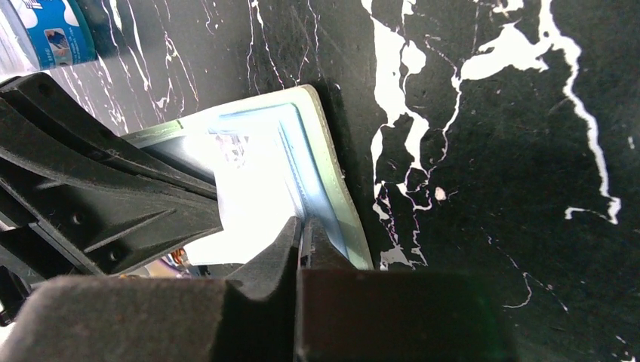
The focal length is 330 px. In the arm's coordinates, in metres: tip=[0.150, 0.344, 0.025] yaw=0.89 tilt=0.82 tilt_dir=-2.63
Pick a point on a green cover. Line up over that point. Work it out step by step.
Green cover: pixel (332, 166)
Spot straight below the gripper: (321, 210)
Error right in the picture ≈ 0.010 m
Error up in the picture ≈ 0.032 m
Picture right, in the arm's axes = (cos(yaw), sin(yaw)) = (cos(0.89), sin(0.89)) = (0.629, 0.777)
Picture up, in the arm's axes = (-sin(yaw), cos(yaw)) = (-0.777, 0.629)
Move = error right × picture right + error up × picture up = 0.010 × (0.629, 0.777) + 0.032 × (-0.777, 0.629) = (-0.019, 0.028) m
Goal = tip + move = (0.150, 0.344) + (-0.019, 0.028) = (0.131, 0.372) m
Distance to move = √((-0.019)² + 0.028²) = 0.034 m
Already lined up (within 0.02 m)? 0.034 ≥ 0.02, so no
